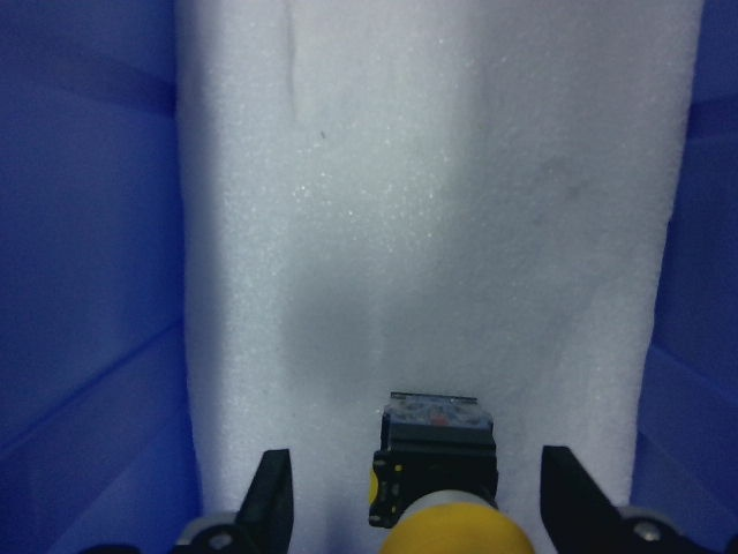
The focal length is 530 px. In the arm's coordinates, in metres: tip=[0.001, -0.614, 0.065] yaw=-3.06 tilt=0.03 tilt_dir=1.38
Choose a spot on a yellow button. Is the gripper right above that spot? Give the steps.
Yellow button: pixel (374, 485)
Going straight down, the gripper lands at: (413, 470)
Offset right in the image ≈ -0.011 m
Offset up in the image ≈ -0.004 m
Image right, in the arm's axes = (cos(yaw), sin(yaw)) = (cos(-3.06), sin(-3.06)) = (-0.997, -0.082)
Image up, in the arm's axes = (-sin(yaw), cos(yaw)) = (0.082, -0.997)
Move = offset right · image right + offset up · image up = -0.011 · (-0.997, -0.082) + (-0.004) · (0.082, -0.997) = (0.011, 0.005) m
New position = tip + move = (0.001, -0.614) + (0.011, 0.005) = (0.012, -0.609) m
Length of the move = √(0.011² + 0.005²) = 0.012 m
Lined up (within 0.02 m)? 0.012 < 0.02, so yes
